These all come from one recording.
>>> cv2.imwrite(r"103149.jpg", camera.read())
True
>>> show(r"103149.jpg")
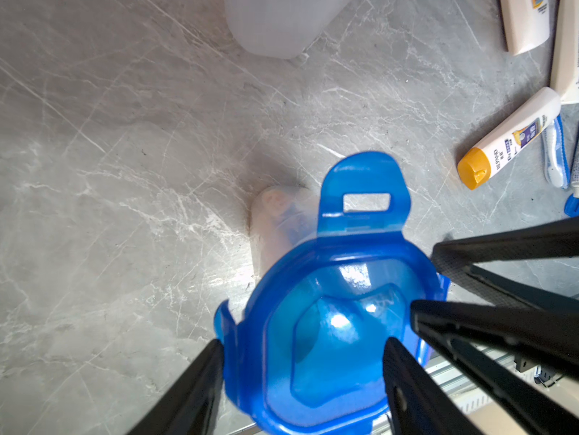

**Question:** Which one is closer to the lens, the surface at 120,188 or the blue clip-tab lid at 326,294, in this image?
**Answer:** the blue clip-tab lid at 326,294

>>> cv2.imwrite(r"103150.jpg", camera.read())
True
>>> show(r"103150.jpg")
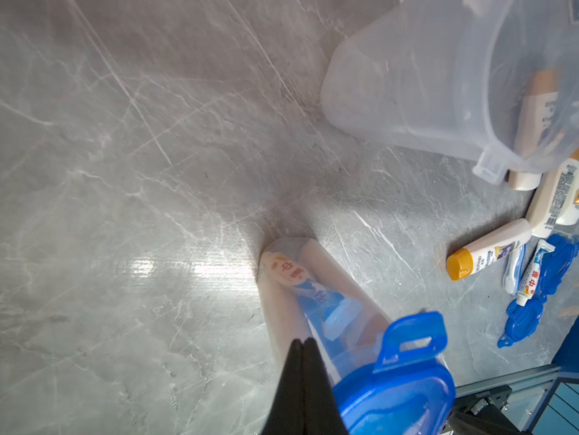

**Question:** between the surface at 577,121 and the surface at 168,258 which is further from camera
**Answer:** the surface at 168,258

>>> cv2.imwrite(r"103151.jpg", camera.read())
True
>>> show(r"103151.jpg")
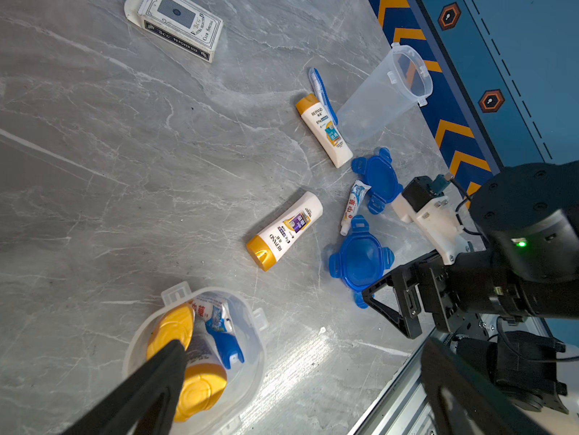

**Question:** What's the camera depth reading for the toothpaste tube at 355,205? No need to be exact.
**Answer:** about 39 centimetres

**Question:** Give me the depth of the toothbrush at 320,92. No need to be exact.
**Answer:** about 42 centimetres

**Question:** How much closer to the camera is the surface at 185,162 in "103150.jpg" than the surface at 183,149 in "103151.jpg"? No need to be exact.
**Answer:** 13 centimetres

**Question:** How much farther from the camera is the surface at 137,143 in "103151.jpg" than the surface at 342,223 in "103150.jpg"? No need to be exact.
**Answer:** 5 centimetres

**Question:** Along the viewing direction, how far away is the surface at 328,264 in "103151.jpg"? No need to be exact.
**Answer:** about 36 centimetres

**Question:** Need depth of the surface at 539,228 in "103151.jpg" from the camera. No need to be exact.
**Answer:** about 14 centimetres

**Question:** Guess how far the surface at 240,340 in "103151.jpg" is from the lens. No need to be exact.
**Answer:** about 20 centimetres

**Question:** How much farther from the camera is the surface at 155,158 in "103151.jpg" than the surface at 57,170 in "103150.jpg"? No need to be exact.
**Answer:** 13 centimetres

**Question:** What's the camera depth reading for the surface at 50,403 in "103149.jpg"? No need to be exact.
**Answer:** about 22 centimetres

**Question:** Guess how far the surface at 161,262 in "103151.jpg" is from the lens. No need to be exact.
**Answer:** about 28 centimetres

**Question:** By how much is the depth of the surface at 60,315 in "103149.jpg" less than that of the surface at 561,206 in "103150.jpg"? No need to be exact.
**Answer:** 9 centimetres

